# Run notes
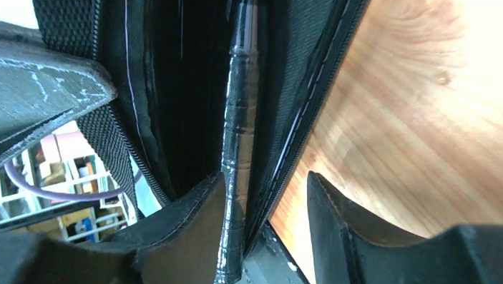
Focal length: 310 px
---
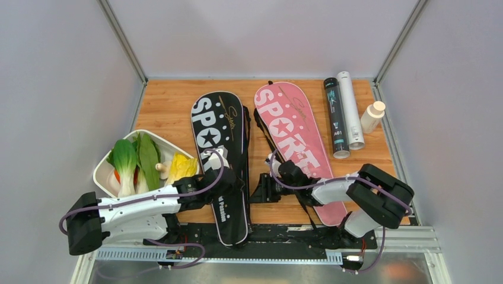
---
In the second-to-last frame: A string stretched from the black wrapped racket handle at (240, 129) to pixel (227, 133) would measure 0.007 m.
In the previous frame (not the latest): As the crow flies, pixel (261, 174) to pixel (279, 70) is 0.059 m.
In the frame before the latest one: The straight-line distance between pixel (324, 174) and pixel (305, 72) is 0.054 m.
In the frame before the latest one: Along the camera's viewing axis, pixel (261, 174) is 0.169 m out.
